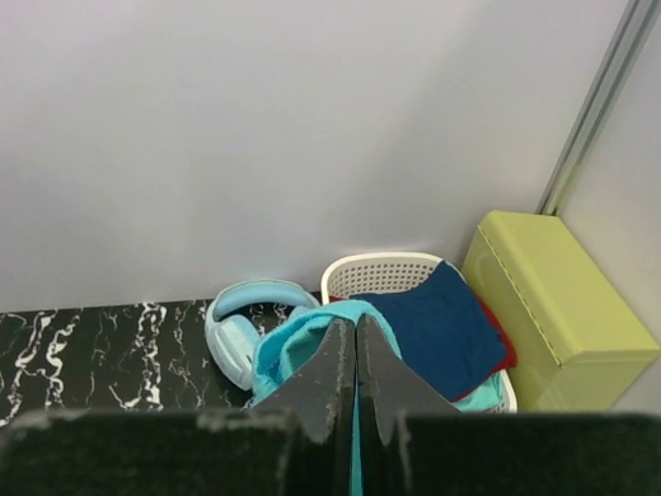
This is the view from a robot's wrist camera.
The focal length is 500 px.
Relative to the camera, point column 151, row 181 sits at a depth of 69 cm.
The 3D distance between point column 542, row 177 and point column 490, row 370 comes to 33 cm.
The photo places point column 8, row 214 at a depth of 69 cm.
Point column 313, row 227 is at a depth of 79 cm.
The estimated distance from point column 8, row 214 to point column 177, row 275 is 24 cm.
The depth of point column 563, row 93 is 69 cm.
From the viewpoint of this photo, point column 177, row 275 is 82 cm away.
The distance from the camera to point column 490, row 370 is 68 cm.
